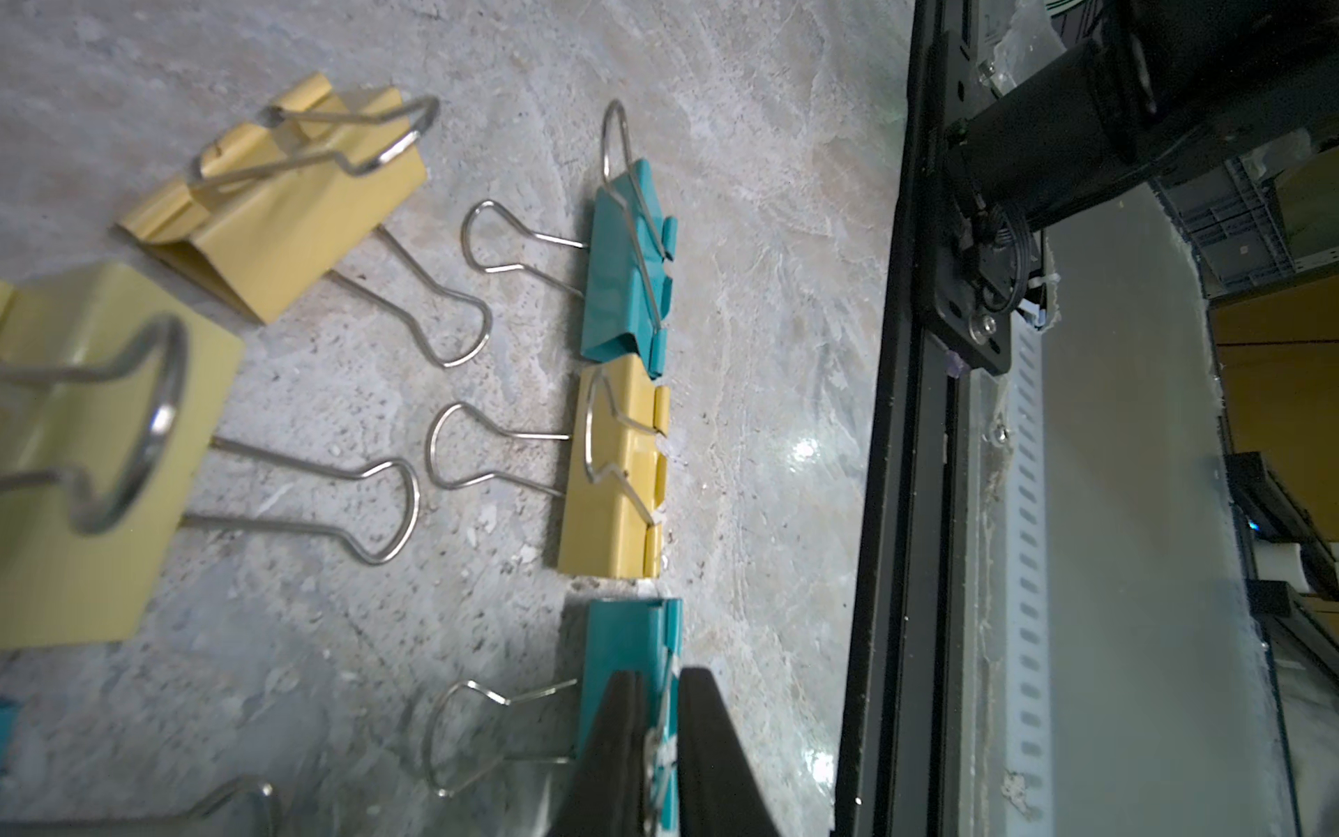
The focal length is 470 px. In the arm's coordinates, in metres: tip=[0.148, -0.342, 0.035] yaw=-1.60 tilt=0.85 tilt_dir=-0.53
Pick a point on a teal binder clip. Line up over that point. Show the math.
Teal binder clip: at (625, 640)
Going straight down, the gripper lands at: (644, 684)
Gap right in the picture: about -0.002 m
Gap up in the picture: about 0.008 m
Picture right, in the arm's axes = (cos(yaw), sin(yaw)) = (cos(-1.60), sin(-1.60)) = (-0.029, -1.000)
Picture up, in the arm's axes = (-sin(yaw), cos(yaw)) = (1.000, -0.029)
Move = gap right * picture right + gap up * picture up = -0.002 * (-0.029, -1.000) + 0.008 * (1.000, -0.029) = (0.008, 0.002) m
Goal = tip + move = (0.148, -0.342) + (0.008, 0.002) = (0.156, -0.340) m
Length of the move = sqrt(0.008^2 + 0.002^2) = 0.008 m
Lined up before moving (within 0.02 m)? 0.008 < 0.02, so yes
